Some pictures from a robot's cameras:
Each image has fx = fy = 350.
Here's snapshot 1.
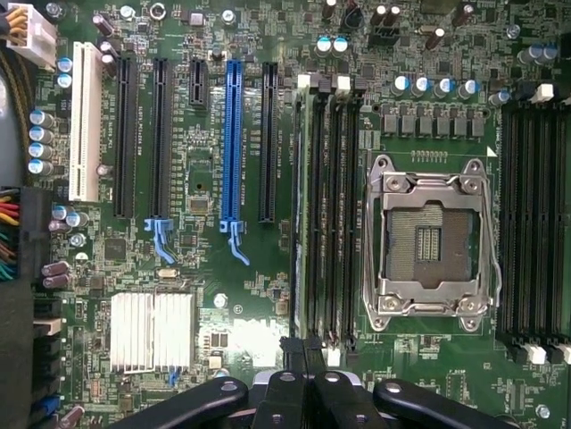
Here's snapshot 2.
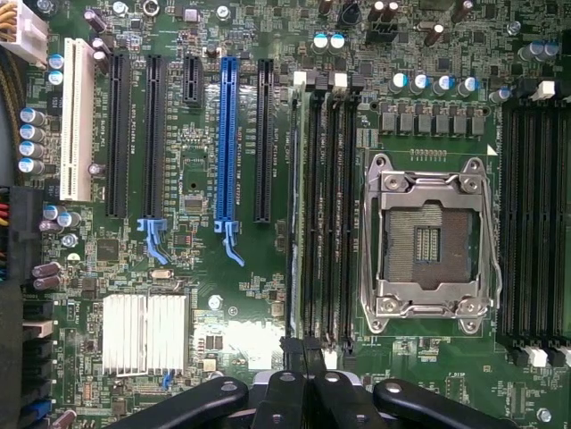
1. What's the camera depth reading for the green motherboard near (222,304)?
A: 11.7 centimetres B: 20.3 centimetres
B: 20.3 centimetres
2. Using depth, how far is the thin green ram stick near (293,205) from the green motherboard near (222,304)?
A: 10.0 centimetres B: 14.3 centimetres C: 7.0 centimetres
C: 7.0 centimetres
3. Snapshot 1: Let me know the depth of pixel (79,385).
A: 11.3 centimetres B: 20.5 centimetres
B: 20.5 centimetres
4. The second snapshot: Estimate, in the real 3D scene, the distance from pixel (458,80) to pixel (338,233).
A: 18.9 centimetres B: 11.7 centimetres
B: 11.7 centimetres
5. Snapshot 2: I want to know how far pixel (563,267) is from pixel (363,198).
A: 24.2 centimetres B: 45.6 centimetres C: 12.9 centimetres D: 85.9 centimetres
C: 12.9 centimetres
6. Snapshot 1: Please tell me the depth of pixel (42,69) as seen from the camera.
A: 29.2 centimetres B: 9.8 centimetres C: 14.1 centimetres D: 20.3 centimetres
D: 20.3 centimetres
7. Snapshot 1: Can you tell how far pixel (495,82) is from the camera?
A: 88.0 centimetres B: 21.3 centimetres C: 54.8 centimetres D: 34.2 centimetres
B: 21.3 centimetres
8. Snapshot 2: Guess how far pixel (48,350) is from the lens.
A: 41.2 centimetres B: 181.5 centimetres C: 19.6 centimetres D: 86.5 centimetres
C: 19.6 centimetres
